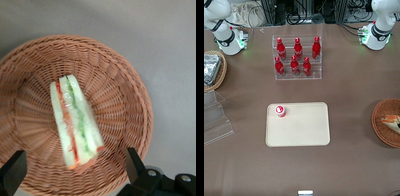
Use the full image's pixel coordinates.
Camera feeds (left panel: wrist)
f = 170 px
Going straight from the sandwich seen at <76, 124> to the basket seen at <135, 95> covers 10.8 cm.
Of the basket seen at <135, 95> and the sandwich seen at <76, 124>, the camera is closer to the sandwich.
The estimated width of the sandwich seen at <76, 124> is 5.7 cm.
